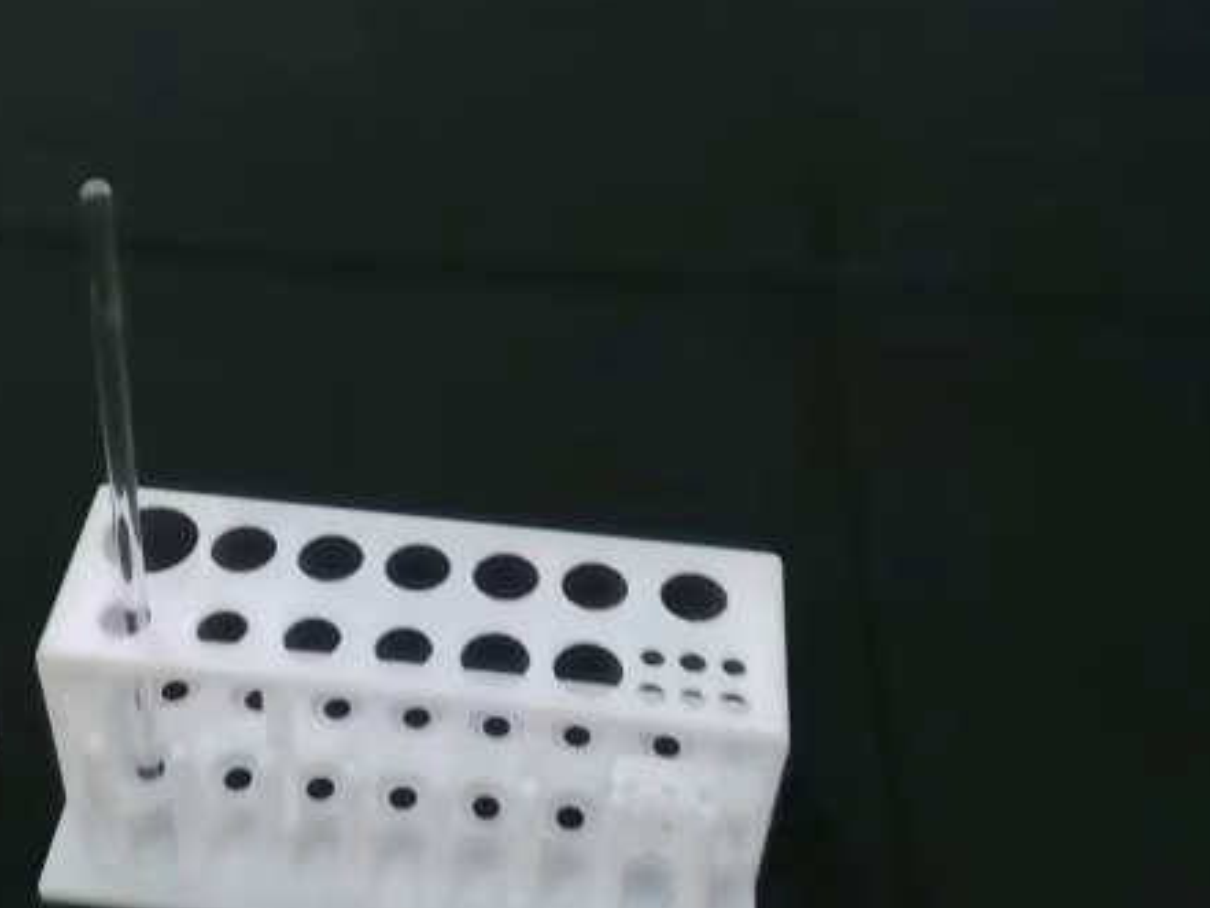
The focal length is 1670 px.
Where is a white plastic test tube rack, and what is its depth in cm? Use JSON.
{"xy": [437, 788], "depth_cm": 57.2}
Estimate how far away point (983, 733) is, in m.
0.603
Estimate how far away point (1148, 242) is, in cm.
81.6
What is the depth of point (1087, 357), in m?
0.754
